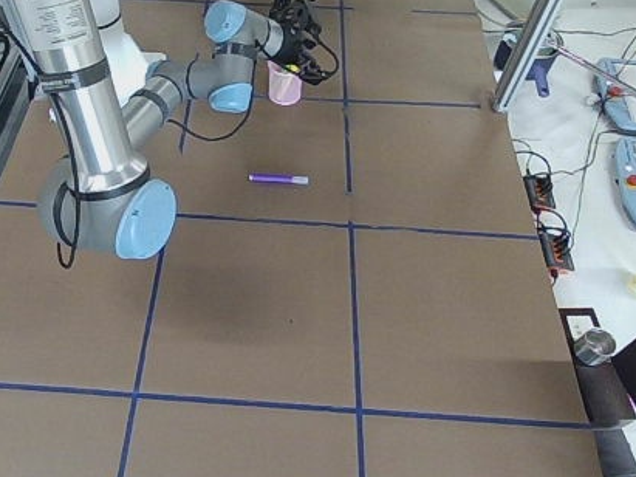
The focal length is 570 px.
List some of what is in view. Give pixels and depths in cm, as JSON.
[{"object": "purple highlighter pen", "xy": [271, 178], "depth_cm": 130.8}, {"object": "steel cup", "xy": [596, 347], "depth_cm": 109.3}, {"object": "blue saucepan with lid", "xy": [547, 56], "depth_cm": 164.0}]
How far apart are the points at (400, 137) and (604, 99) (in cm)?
65.5
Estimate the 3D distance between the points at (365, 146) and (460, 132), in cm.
24.3
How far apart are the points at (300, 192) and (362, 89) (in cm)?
39.8
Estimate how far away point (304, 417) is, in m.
1.004
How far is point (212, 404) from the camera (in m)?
1.016
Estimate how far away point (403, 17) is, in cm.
169.4
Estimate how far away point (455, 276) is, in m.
1.174
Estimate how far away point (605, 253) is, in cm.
133.1
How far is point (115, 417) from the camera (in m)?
1.004
